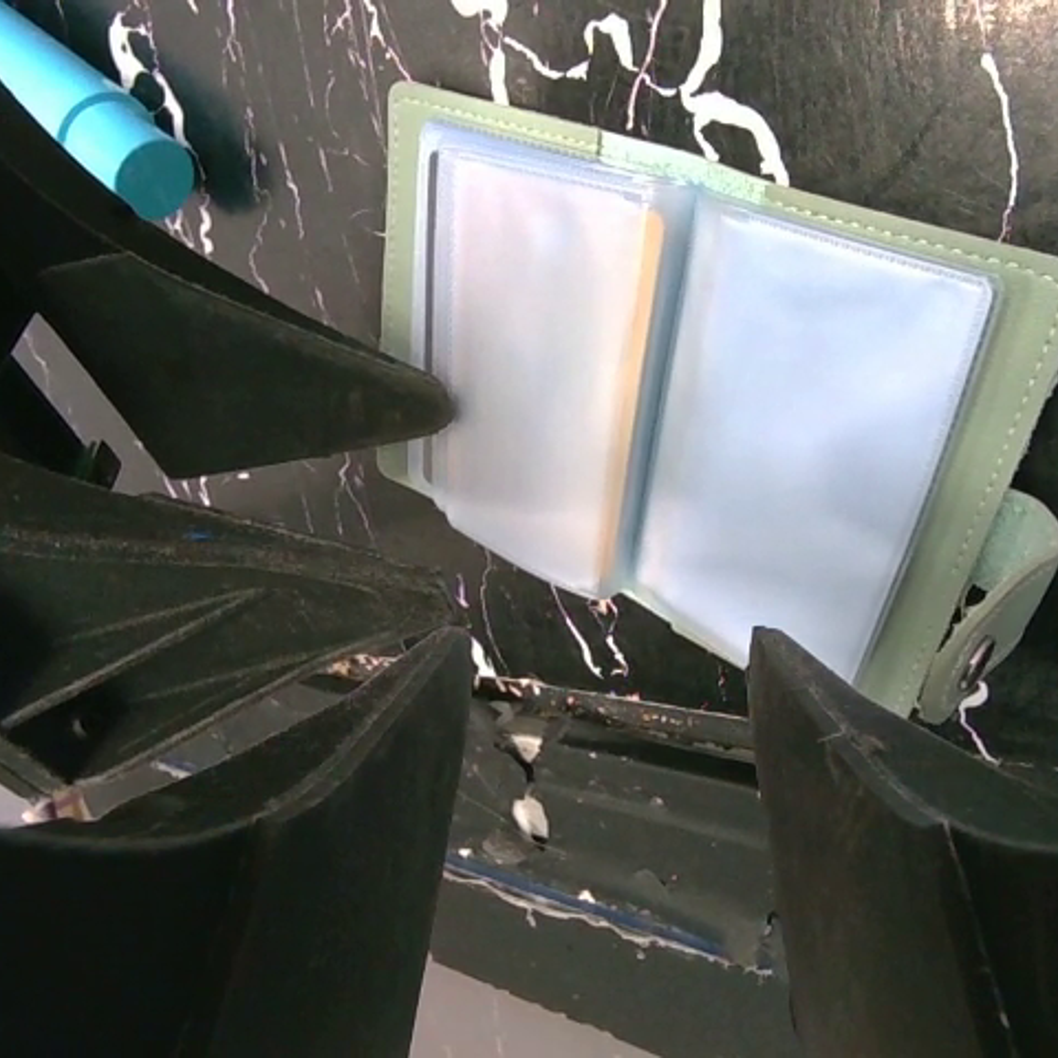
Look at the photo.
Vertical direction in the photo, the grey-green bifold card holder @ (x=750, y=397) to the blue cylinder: up.
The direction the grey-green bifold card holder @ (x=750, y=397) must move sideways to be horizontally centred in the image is left.
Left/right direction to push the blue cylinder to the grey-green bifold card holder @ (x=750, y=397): right.
